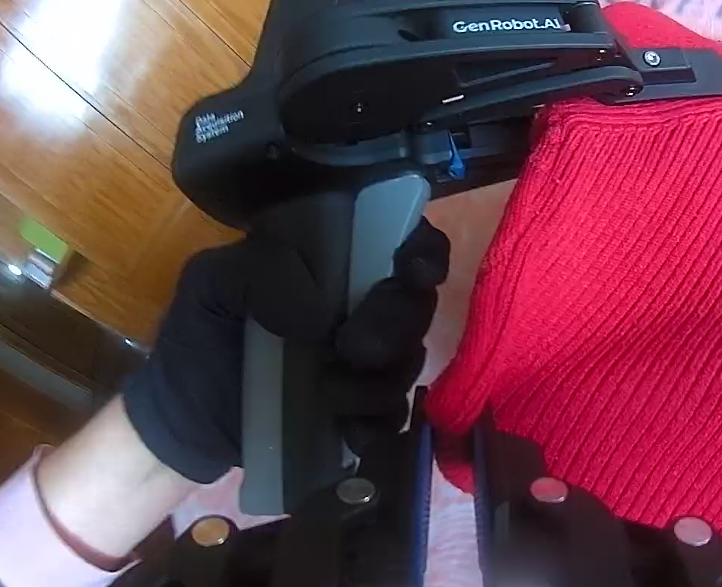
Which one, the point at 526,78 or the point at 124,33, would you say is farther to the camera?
the point at 124,33

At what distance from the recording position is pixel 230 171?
11.6 centimetres

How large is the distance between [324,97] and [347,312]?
61 mm

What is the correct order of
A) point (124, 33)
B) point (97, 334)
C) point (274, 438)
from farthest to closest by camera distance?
point (97, 334)
point (124, 33)
point (274, 438)

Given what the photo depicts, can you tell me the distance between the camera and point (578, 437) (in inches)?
4.62

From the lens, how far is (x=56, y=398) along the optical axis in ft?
7.79

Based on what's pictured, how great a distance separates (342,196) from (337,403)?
2.33 inches

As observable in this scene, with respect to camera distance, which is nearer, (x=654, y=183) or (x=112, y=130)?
(x=654, y=183)

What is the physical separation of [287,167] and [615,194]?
0.09 m

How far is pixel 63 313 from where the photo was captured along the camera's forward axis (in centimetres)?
262.0

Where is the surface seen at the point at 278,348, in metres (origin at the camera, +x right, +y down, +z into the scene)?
(-0.025, 0.016, 0.139)

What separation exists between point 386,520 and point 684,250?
0.337 ft

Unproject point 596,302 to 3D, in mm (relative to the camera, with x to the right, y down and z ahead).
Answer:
(63, 3, 115)

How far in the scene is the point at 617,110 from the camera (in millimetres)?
109

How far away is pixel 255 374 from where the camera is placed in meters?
0.14

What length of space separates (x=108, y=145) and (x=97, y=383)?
2.03m

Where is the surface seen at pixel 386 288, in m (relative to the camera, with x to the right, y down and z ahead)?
(0.007, -0.001, 0.129)

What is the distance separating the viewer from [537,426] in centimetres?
12.3

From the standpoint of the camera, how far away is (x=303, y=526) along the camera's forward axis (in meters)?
0.07

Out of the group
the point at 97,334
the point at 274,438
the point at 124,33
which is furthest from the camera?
the point at 97,334

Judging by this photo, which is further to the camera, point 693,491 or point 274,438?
point 274,438

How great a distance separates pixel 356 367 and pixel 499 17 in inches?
3.84

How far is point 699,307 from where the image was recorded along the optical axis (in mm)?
103
